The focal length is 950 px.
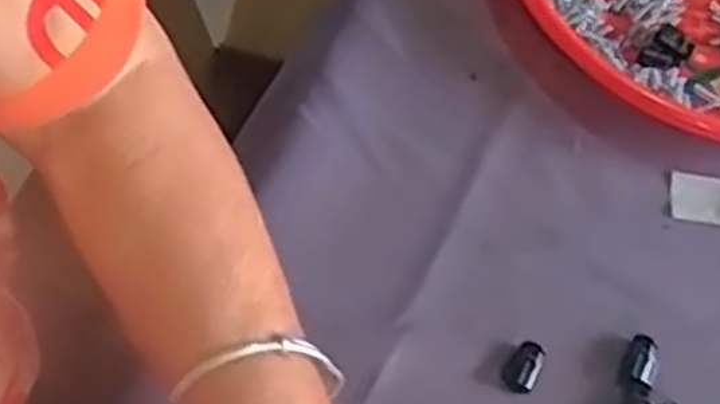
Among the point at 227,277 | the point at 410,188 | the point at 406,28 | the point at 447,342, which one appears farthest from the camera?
the point at 406,28

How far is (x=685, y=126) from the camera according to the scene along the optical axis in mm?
454

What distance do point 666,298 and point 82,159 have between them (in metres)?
0.253

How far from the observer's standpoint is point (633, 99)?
0.457 meters

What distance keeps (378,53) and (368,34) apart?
0.49 inches

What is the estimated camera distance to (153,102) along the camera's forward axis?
0.318 metres

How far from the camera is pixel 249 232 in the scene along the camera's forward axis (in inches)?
12.68

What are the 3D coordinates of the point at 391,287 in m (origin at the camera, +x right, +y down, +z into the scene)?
(0.013, 0.036, 0.400)

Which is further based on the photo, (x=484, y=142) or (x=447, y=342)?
(x=484, y=142)

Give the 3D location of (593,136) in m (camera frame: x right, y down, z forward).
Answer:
(0.113, -0.032, 0.463)

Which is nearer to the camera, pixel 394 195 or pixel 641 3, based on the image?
pixel 394 195

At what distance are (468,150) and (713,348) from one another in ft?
0.446

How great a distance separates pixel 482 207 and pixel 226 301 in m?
0.161

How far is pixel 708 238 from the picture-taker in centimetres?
43.5

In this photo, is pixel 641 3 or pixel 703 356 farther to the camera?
pixel 641 3

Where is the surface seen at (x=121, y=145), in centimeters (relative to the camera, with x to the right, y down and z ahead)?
(-7.8, -1.8, 30.9)

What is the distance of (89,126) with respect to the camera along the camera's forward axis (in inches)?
12.21

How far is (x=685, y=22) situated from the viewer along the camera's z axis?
0.505 metres

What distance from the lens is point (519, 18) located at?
19.40 inches

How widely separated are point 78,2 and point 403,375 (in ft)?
0.629

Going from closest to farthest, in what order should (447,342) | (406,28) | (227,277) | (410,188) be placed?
(227,277) → (447,342) → (410,188) → (406,28)

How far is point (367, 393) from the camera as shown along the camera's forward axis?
0.376 metres

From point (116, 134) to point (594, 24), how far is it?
278 millimetres
